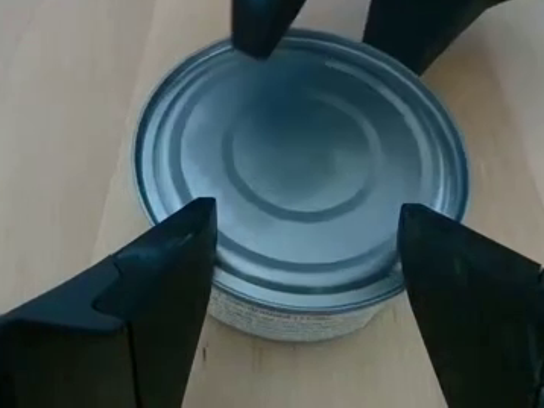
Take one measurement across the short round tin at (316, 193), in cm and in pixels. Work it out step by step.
Physical size: about 7.8 cm
Endpoints: (219, 42), (385, 300)
Size in pixels = sqrt((385 - 219)^2 + (300 - 42)^2) = 307 px
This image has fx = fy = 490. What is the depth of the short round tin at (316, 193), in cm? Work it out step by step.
Depth = focal length * physical size / size in pixels = 490 * 7.8 / 307 = 12.4 cm
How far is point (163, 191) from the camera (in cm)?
11.1
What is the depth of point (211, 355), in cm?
13.0
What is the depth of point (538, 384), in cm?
6.2
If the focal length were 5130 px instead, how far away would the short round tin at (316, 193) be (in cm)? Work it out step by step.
Depth = focal length * physical size / size in pixels = 5130 * 7.8 / 307 = 130.3 cm
